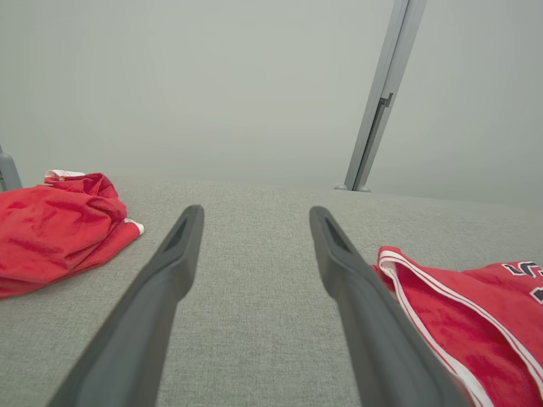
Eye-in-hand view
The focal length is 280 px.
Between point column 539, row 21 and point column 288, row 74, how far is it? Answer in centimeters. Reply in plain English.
From point column 288, row 74 to point column 539, row 21 it is 58.6 centimeters.

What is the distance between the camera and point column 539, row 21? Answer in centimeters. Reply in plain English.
Point column 539, row 21 lies at roughly 60.2 centimeters from the camera.

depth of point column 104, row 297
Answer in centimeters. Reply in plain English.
The camera depth at point column 104, row 297 is 24.1 centimeters.

